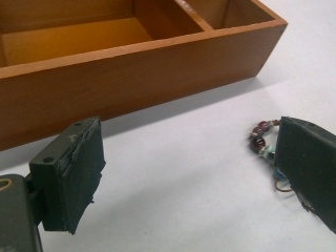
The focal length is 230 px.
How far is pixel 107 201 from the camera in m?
0.121

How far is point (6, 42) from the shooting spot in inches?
7.19

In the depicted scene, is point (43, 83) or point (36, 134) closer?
point (43, 83)

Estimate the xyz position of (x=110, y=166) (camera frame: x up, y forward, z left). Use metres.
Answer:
(-0.024, 0.133, 0.034)

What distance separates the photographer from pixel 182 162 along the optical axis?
0.462 feet

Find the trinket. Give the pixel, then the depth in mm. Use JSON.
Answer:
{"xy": [263, 142], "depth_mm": 148}

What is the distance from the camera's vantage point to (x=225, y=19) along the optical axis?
0.675 feet

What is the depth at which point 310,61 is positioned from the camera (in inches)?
8.97

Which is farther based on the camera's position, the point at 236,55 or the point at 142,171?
the point at 236,55

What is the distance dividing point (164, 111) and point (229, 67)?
0.196ft

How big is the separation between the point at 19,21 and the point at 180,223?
0.671ft

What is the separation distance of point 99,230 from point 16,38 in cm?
17.3

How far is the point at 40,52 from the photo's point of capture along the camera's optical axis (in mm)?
181

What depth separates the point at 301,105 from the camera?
0.187 meters

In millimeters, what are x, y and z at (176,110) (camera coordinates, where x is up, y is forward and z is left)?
(11, 166, -6)

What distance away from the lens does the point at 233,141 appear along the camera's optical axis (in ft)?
0.511

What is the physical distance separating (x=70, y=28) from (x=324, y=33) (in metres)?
0.281

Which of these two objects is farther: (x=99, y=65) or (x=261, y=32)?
(x=261, y=32)
